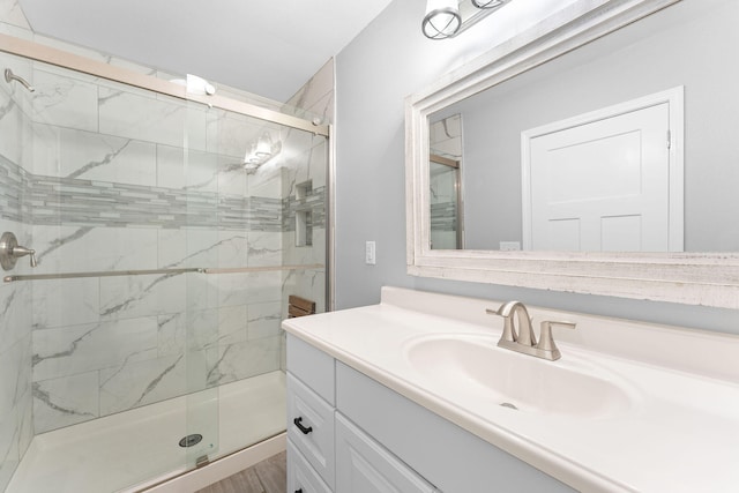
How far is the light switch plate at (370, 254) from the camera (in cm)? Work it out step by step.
Edge pixels: (370, 241), (370, 264)
Actual size: about 12.0 cm
Size in the image = 264 - 241 = 23 px
Focal length: about 300 px
Distance from the camera = focal length * actual size / size in the image = 300 * 12.0 / 23 = 156.5 cm
